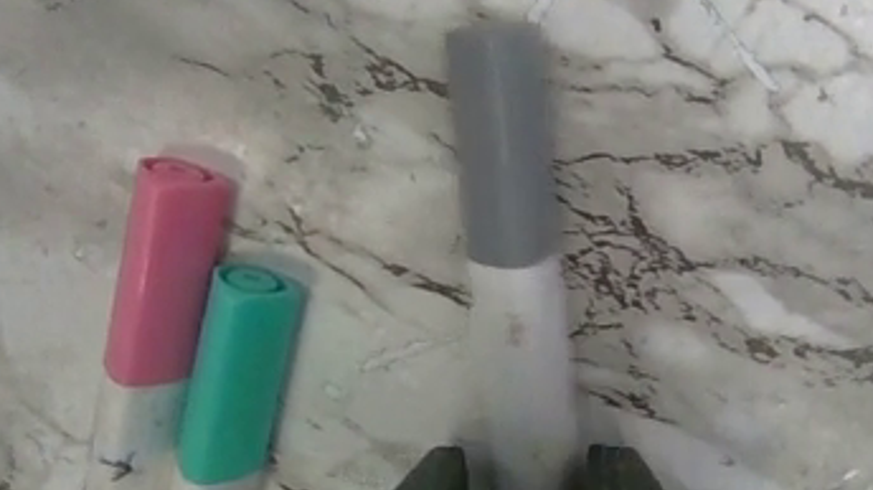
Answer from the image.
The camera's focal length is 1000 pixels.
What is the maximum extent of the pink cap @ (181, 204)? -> It's about 3.2 cm long.
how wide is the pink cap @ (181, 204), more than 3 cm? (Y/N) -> N
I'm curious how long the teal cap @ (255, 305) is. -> Maybe 3.2 cm.
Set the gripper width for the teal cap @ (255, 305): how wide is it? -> I'd put it at 1.3 cm.
